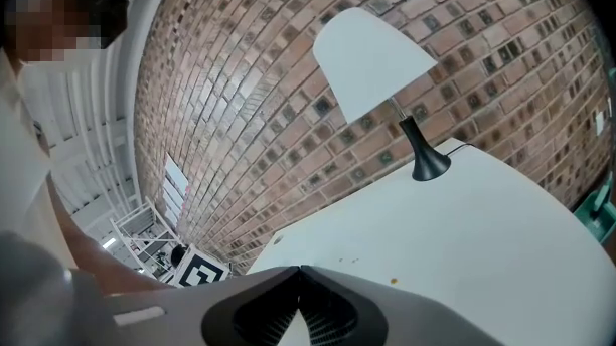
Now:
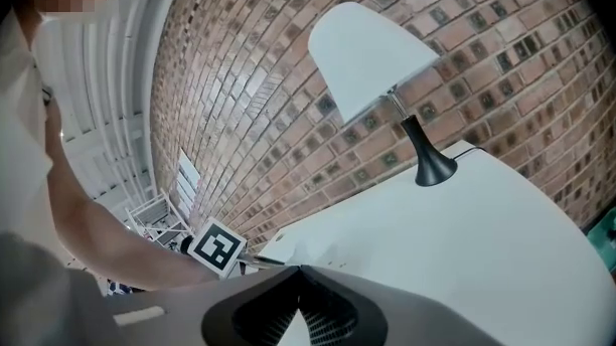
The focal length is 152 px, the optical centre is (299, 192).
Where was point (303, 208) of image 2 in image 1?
[300, 210]
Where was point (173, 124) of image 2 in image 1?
[159, 128]
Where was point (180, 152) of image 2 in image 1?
[167, 157]
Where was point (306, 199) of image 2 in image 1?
[303, 200]
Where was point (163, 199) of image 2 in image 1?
[148, 208]
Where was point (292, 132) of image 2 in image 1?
[288, 133]
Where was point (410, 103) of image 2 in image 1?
[403, 104]
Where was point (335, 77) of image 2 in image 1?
[340, 79]
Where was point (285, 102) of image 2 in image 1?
[281, 103]
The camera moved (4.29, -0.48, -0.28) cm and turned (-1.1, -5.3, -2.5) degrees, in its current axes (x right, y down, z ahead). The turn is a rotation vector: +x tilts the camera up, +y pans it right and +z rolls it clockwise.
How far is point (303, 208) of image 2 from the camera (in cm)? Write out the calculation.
In image 1: (300, 210)
Lens distortion: small
Corrected for the turn = (300, 210) rotated by (1.1, 5.3, 2.5) degrees = (313, 207)
Parallax in x = 313 - 303 = 10 px
Pixels from centre = 313 - 299 = 14 px
Depth = (focal length * move right - pixels from centre * move ahead) / parallax = (152 * 4.29 - 14 * (-0.28)) / 10 = (652.08 - (-3.92)) / 10 = 656 / 10 = 65.6 cm
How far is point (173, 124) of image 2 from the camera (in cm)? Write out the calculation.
In image 1: (159, 128)
Lens distortion: too large to triangulate
Depth by eye ≈ 89.1 cm
